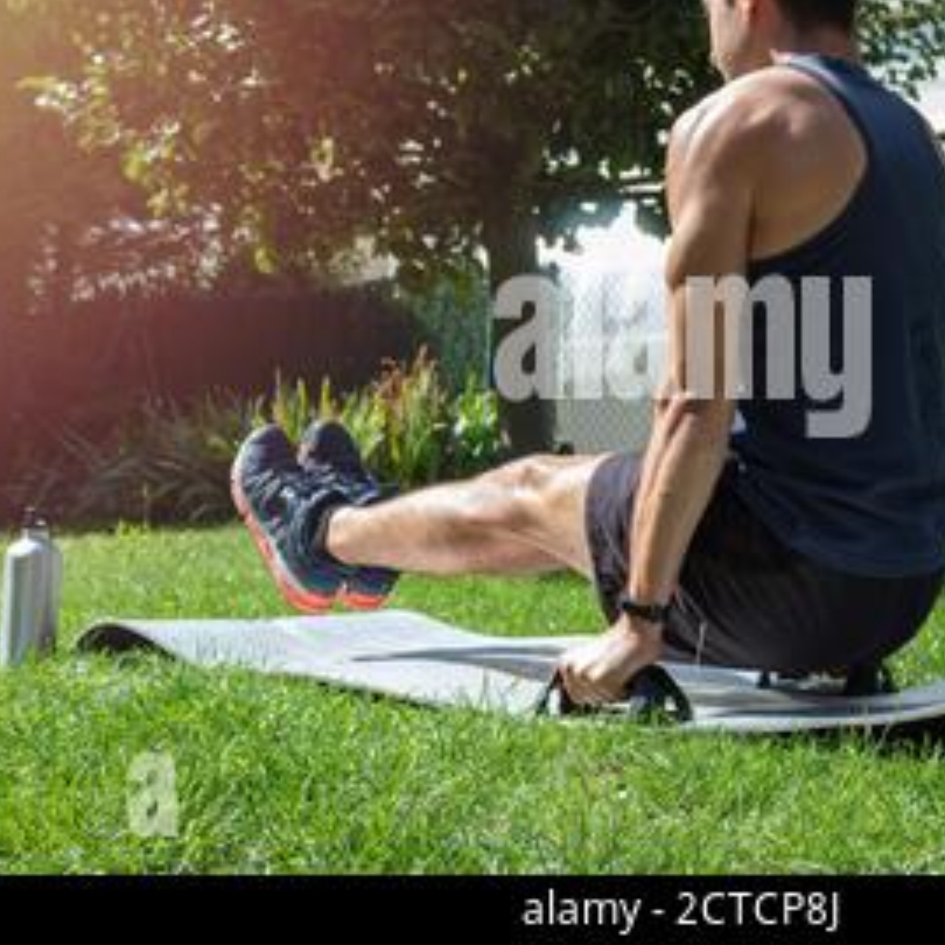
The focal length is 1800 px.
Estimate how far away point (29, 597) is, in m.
3.81
